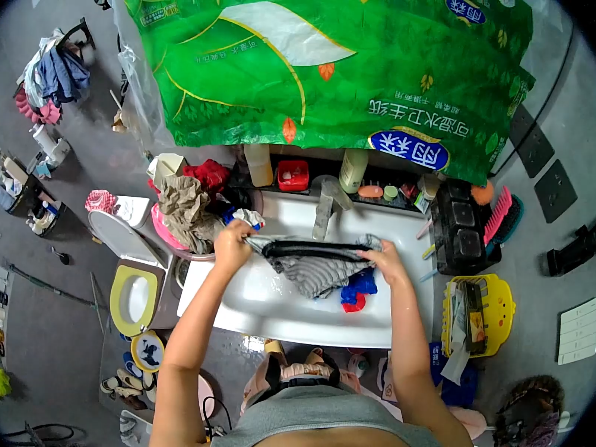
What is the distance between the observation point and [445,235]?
18.18 inches

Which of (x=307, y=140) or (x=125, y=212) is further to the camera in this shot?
(x=125, y=212)

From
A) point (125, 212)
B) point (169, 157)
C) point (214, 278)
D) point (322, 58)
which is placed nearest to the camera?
point (322, 58)

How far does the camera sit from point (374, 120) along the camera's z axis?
1.188ft

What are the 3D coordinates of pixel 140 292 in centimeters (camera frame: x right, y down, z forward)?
(-99.9, 44.3, 116.1)

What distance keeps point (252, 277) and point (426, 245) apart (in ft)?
2.166

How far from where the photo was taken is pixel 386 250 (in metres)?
0.464

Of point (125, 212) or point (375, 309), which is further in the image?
point (125, 212)

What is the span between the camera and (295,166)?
0.688 meters

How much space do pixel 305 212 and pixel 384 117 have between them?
516mm

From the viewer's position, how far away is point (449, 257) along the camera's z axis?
431 millimetres

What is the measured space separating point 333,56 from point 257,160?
358 millimetres

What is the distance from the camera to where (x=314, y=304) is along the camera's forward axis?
0.745 metres

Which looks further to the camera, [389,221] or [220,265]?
[389,221]

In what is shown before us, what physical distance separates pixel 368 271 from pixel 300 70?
2.213ft

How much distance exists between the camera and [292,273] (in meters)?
0.663

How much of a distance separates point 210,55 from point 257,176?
37.0cm

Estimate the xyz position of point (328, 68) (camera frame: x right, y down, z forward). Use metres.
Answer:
(0.050, -0.232, 0.287)

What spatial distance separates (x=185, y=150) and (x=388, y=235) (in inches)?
32.51

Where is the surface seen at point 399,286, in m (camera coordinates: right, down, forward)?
(0.210, 0.128, 0.427)

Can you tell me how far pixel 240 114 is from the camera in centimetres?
37.3

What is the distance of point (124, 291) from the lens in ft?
3.264

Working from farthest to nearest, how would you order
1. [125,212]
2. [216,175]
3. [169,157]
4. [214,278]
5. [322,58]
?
1. [125,212]
2. [169,157]
3. [216,175]
4. [214,278]
5. [322,58]
